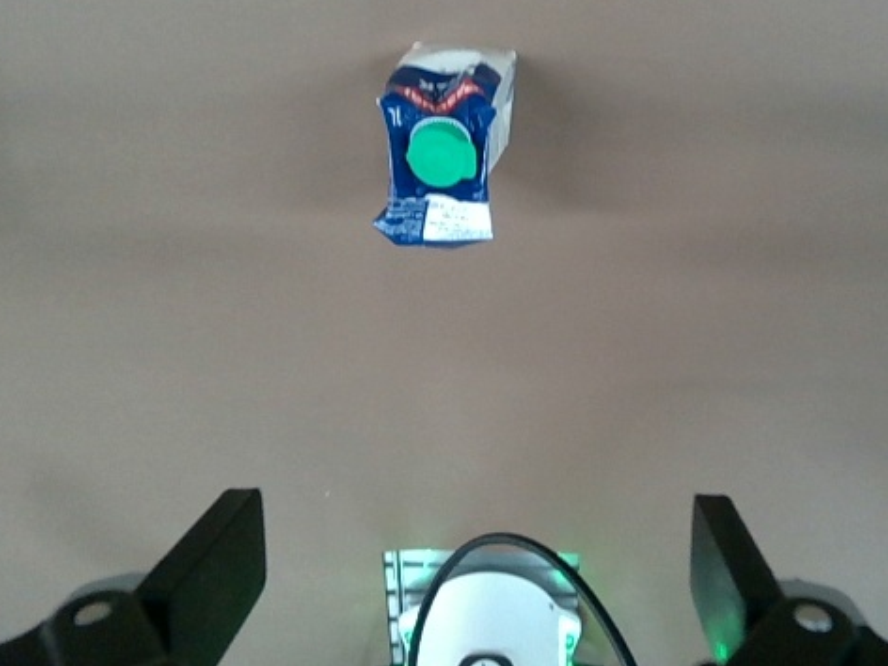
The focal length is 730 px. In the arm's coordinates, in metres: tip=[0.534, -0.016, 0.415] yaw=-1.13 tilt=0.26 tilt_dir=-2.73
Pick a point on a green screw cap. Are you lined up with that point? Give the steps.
Green screw cap: pixel (443, 158)
Spot straight below the gripper: (515, 123)
Gap right in the image ~ -0.031 m
Gap up in the image ~ 0.025 m (measured parallel to the ground, though from here the point appears below the landing spot)
Image right, in the arm's axes = (cos(yaw), sin(yaw)) = (cos(-1.13), sin(-1.13)) = (0.427, -0.904)
Image up, in the arm's axes = (-sin(yaw), cos(yaw)) = (0.904, 0.427)
Move = gap right * image right + gap up * image up = -0.031 * (0.427, -0.904) + 0.025 * (0.904, 0.427) = (0.009, 0.039) m
Goal = tip + move = (0.534, -0.016) + (0.009, 0.039) = (0.543, 0.023) m
Distance to move = sqrt(0.009**2 + 0.039**2) = 0.040 m
Lined up (within 0.02 m)? 0.040 >= 0.02, so no
